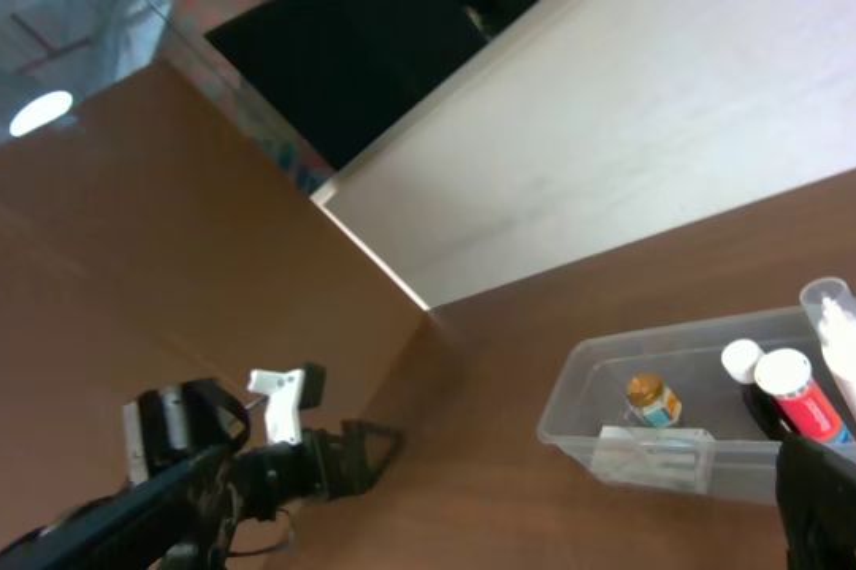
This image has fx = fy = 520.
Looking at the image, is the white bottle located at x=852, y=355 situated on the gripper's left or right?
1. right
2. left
1
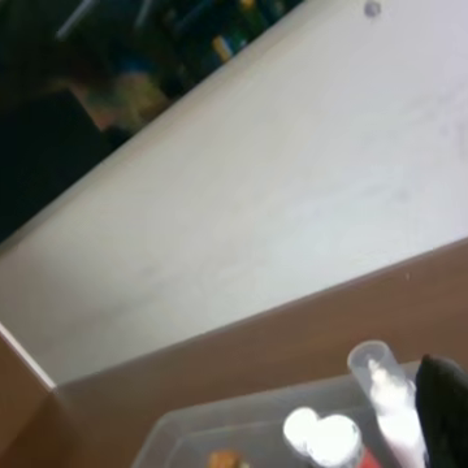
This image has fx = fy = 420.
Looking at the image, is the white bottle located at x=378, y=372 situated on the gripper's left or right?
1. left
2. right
2
